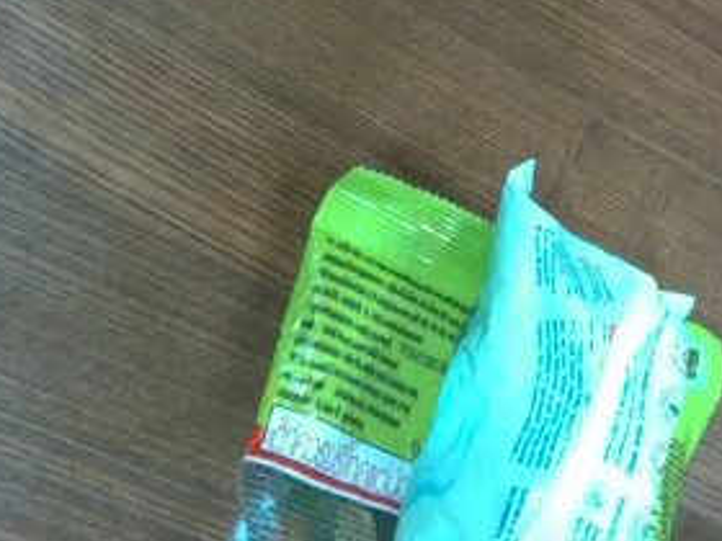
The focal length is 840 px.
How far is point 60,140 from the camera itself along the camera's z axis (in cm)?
23.3

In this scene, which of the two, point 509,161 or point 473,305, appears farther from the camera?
point 509,161

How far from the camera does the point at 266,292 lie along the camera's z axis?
0.793 feet

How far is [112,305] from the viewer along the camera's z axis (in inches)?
9.06

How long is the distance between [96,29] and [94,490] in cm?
12.9

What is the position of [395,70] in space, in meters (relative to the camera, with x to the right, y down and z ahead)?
(0.011, -0.063, 0.263)

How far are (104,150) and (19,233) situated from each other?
3.2 centimetres

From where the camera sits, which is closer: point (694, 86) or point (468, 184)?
point (468, 184)

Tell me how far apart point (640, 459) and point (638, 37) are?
15.5 cm

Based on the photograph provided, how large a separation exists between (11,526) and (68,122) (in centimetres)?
10.8

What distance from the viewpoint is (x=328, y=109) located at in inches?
10.05

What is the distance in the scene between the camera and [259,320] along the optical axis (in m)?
0.240

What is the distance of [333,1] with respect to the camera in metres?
0.261

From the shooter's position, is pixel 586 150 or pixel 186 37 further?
pixel 586 150

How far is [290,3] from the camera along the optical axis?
10.13 inches

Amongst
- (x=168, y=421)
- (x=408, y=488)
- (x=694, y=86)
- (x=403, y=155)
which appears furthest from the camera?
(x=694, y=86)

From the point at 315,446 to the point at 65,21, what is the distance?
139 millimetres

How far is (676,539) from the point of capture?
0.863ft

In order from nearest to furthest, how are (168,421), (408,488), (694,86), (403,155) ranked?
1. (408,488)
2. (168,421)
3. (403,155)
4. (694,86)

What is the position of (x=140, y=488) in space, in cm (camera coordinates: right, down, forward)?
(-5.8, 5.8, 22.5)

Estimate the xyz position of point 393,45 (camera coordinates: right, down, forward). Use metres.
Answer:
(0.010, -0.072, 0.264)

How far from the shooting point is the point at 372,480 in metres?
0.217

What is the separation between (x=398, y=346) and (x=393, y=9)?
11.2 centimetres
